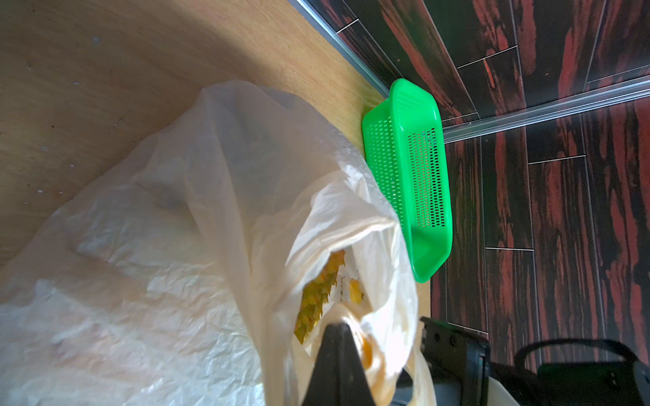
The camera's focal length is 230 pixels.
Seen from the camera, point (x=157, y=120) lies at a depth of 22.6 cm.
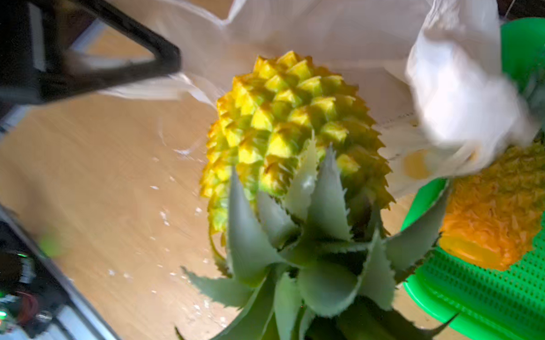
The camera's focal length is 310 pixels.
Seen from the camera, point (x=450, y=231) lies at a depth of 31.5 cm.
